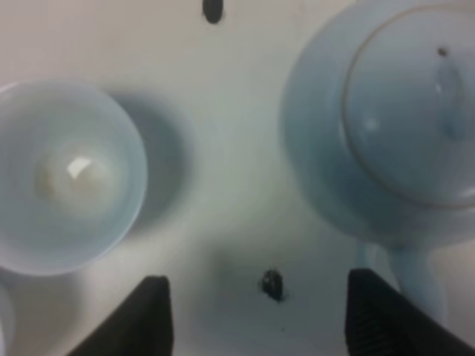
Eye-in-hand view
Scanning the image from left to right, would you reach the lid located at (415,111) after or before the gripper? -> After
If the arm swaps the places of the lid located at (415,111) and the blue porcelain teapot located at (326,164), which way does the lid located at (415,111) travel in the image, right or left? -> Left
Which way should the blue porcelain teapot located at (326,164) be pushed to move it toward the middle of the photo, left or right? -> Left
